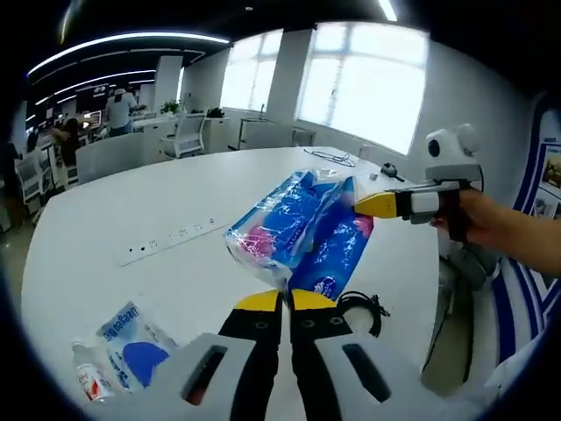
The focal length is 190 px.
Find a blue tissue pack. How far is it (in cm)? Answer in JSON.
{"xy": [302, 239], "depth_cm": 13.8}
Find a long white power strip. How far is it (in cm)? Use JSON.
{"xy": [152, 246], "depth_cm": 33.4}
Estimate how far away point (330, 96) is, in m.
2.170
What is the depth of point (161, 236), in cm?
36.7
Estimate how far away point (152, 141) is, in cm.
208.2
